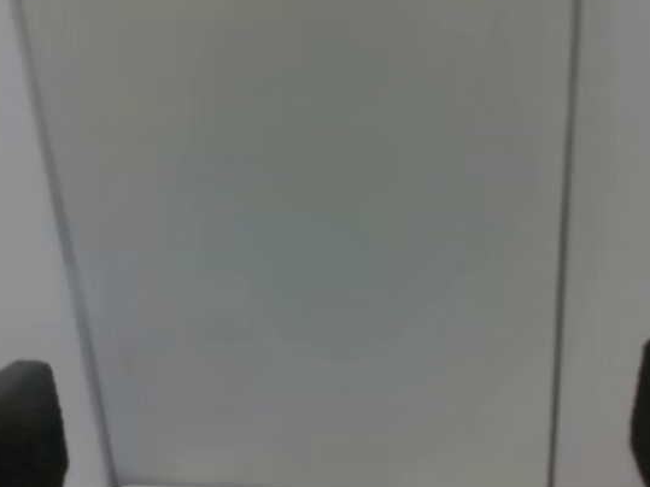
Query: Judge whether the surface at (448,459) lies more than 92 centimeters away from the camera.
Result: no
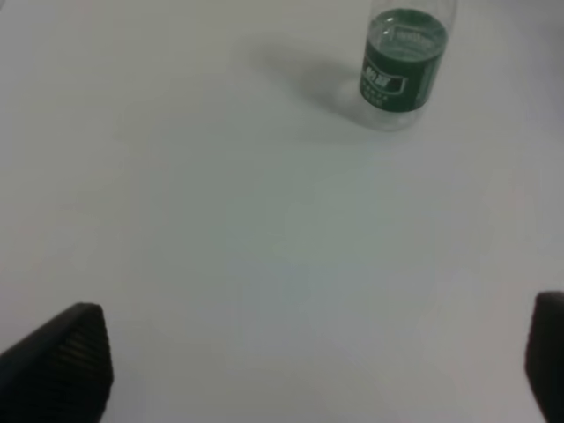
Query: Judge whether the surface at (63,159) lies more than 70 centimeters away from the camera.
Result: no
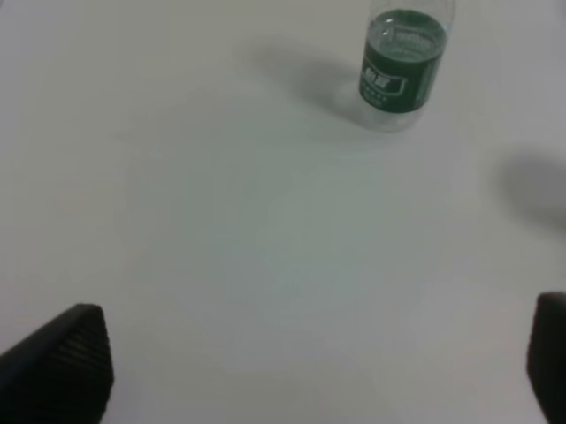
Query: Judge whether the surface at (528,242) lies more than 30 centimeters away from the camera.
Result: yes
